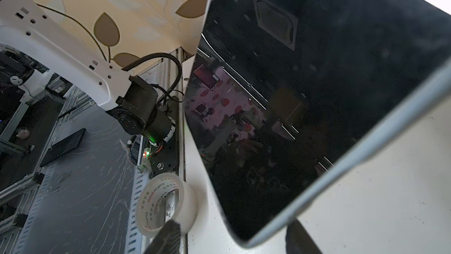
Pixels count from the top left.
[request] offset fingertips→the phone near <345, 36>, gripper frame, all three axes
[centimeters] Format: JSON Positive means left and up and forward.
[reply] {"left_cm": -2.7, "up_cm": 7.6, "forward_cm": -0.9}
